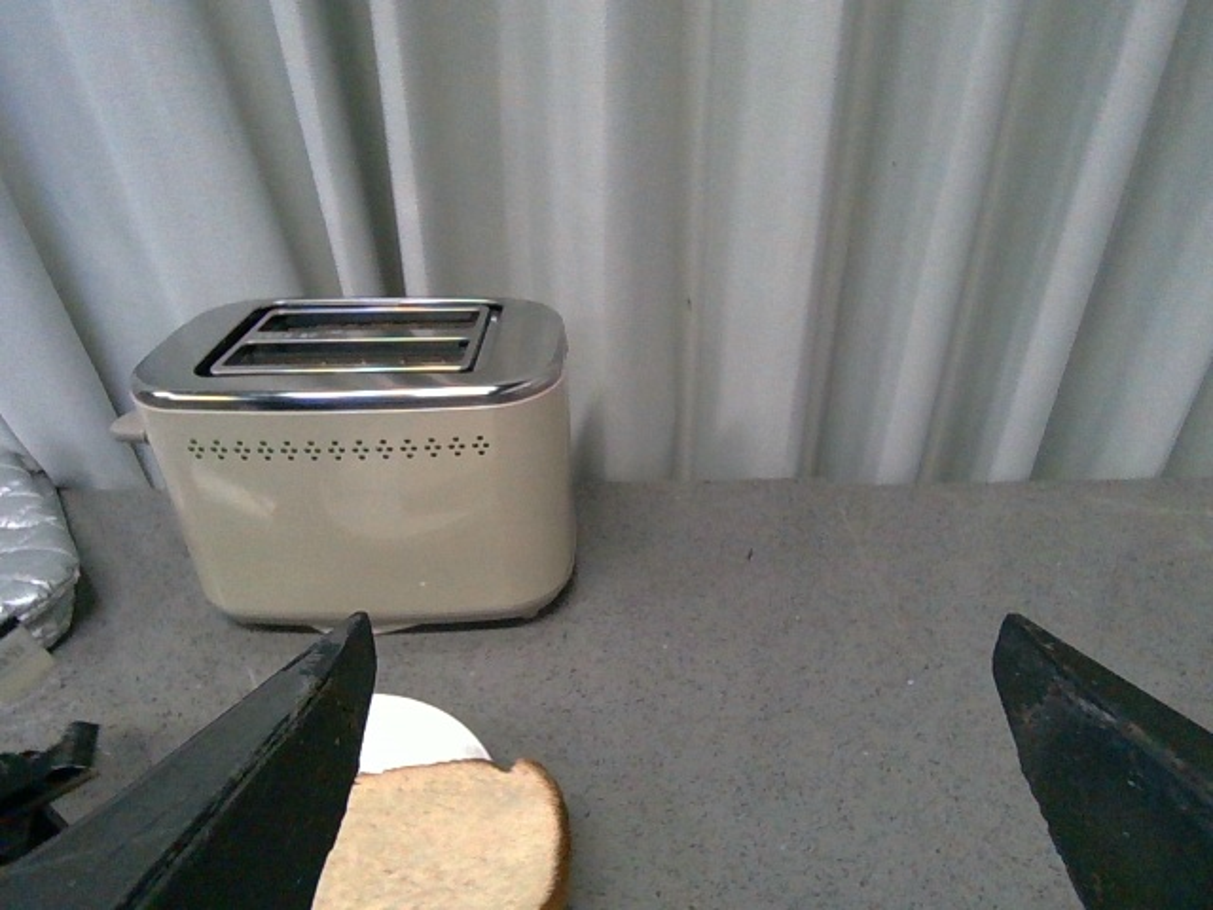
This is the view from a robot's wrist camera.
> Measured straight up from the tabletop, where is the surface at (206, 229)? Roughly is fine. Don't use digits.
nine inches
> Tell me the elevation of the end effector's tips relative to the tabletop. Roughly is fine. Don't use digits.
eleven inches
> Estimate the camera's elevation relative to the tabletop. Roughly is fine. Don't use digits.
fourteen inches
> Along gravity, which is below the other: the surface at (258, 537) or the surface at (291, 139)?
the surface at (258, 537)
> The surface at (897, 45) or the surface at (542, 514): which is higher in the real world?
the surface at (897, 45)
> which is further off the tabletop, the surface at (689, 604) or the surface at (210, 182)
the surface at (210, 182)
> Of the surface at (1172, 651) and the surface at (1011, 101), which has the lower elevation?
the surface at (1172, 651)
